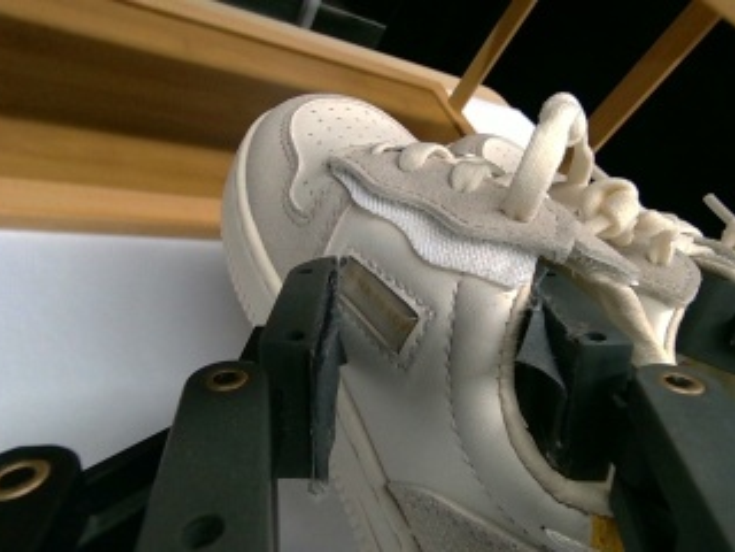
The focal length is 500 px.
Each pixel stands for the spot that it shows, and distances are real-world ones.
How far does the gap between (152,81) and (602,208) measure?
0.27m

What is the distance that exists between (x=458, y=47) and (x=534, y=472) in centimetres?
157.4

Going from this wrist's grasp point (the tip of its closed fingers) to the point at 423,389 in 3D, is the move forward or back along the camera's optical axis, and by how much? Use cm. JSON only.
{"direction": "back", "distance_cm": 2.4}

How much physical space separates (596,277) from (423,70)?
0.47m

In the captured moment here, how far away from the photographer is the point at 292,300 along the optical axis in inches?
3.36

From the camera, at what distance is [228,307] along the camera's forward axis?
0.22 m

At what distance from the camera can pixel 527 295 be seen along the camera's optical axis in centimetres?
9.2

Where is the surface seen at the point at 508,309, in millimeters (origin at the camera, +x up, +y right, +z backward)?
(-6, 26, -90)

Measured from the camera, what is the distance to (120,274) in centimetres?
20.7

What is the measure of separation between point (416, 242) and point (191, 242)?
0.17 meters

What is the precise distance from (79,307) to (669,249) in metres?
0.20

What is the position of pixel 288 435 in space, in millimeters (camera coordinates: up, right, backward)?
(-24, -12, -75)

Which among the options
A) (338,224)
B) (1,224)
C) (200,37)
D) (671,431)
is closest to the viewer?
(671,431)

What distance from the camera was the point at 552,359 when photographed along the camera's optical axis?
82 mm

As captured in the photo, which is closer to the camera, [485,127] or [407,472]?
[407,472]

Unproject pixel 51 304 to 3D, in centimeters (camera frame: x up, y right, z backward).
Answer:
(-1.1, -11.7, -18.6)

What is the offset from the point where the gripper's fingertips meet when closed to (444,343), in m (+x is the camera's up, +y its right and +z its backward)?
(-0.005, 0.001, 0.024)

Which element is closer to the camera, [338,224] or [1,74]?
[338,224]

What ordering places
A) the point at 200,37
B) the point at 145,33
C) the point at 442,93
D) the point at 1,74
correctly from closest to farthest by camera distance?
the point at 1,74
the point at 145,33
the point at 200,37
the point at 442,93

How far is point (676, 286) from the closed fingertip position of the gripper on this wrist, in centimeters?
6.1

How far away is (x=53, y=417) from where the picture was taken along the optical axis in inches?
6.40

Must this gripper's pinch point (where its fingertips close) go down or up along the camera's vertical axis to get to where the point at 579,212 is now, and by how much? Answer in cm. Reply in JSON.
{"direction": "up", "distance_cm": 2.4}

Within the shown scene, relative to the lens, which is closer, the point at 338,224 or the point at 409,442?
the point at 409,442

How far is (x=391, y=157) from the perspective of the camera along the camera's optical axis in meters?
0.12

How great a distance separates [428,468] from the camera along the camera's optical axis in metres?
0.09

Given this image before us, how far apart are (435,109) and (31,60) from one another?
1.046 ft

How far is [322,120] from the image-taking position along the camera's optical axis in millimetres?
152
